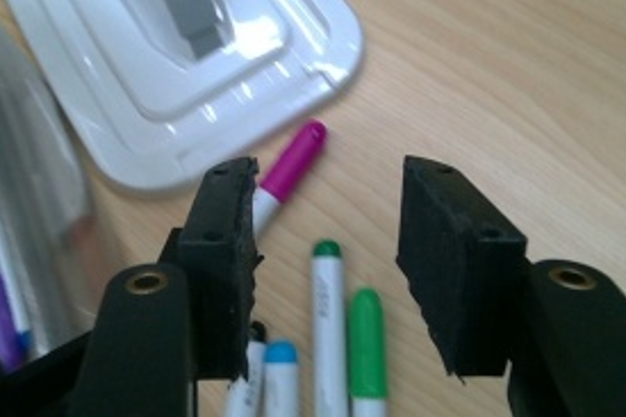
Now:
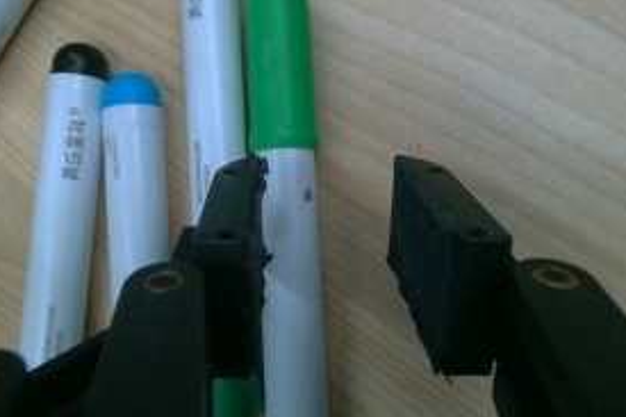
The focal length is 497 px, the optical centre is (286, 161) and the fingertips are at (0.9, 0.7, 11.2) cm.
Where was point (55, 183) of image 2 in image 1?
[239, 407]
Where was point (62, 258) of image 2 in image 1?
out of view
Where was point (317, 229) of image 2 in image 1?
out of view
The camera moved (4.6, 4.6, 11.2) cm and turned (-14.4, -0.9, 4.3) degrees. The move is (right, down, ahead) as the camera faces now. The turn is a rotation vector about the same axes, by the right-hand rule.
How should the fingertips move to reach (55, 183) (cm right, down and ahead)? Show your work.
In image 1: (239, 407)
Lens distortion: small
Corrected for the turn = (239, 407) rotated by (14.4, 0.9, -4.3) degrees = (263, 268)
Disparity in x = 263 - 55 = 208 px
Pixels from centre = 263 - 286 = -23 px
Depth = (focal length * move right - pixels from centre * move ahead) / disparity = (497 * 4.6 - (-23) * 11.2) / 208 = (2286.2 - (-257.6)) / 208 = 2543.8 / 208 = 12.2 cm
Right of the camera = (x - centre x) * depth / focal length = (55 - 286) * 12.2 / 497 = -5.7 cm
Down from the camera = (y - centre y) * depth / focal length = (183 - 161) * 12.2 / 497 = 0.5 cm
Offset = (right, down, depth) - fingertips = (-5.7, 0.5, 12.2) - (0.9, 0.7, 11.2) = (-6.6, -0.2, 1.0) cm
Is that point where the fingertips would close? no
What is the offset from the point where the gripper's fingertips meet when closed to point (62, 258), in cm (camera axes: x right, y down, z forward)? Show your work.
In image 1: out of view, so can't triangulate
Depth ~ 12.0 cm
Right of the camera = (x - centre x) * depth / focal length = (62 - 286) * 12.0 / 497 = -5.4 cm
Down from the camera = (y - centre y) * depth / focal length = (258 - 161) * 12.0 / 497 = 2.3 cm
Offset = (right, down, depth) - fingertips = (-5.4, 2.3, 12.0) - (0.9, 0.7, 11.2) = (-6.3, 1.6, 0.8) cm
Is that point where the fingertips would close? no
